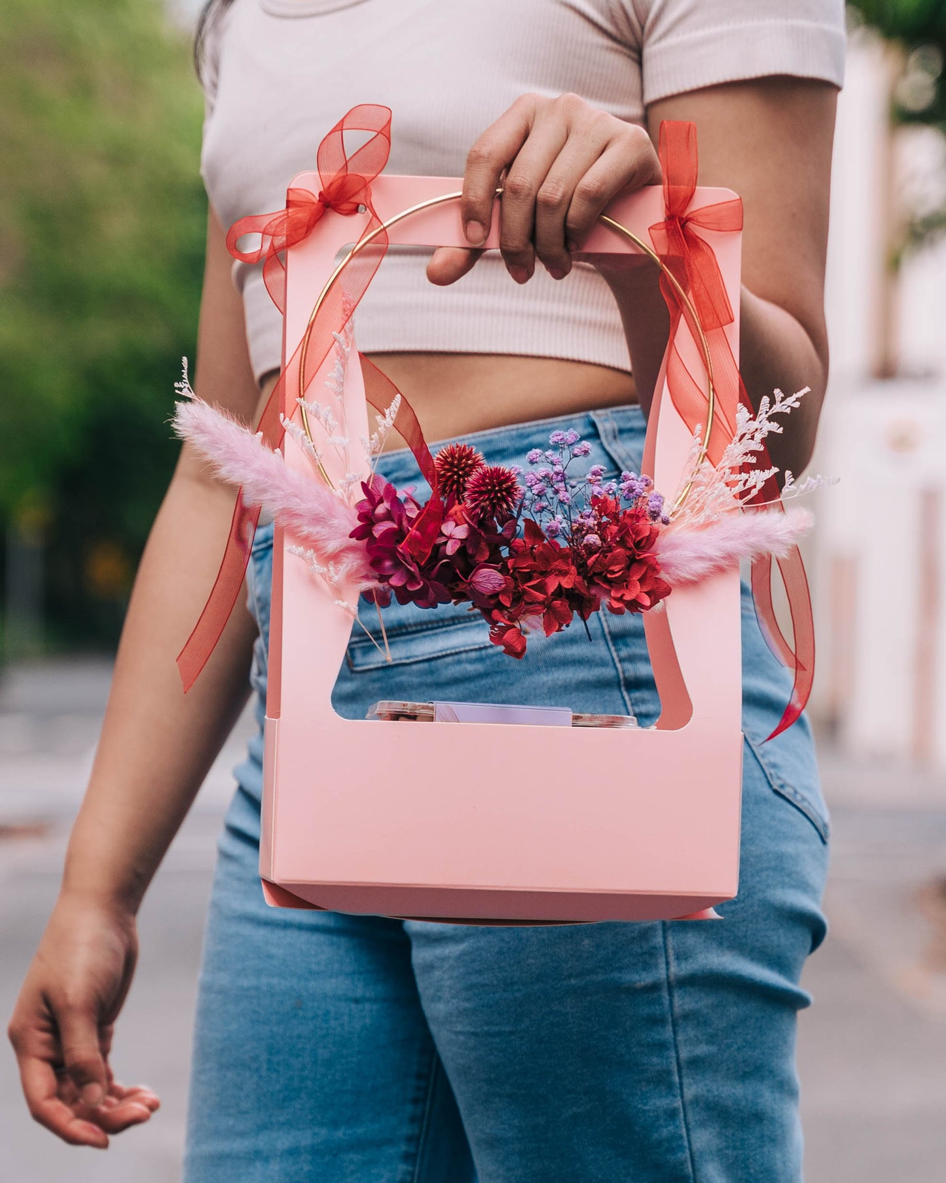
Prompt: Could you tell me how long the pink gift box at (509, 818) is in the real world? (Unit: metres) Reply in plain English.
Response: Approximately 0.314 metres.

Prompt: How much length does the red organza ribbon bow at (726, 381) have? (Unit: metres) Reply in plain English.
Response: Looks like 0.265 metres.

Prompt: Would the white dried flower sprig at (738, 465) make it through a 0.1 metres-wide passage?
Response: yes

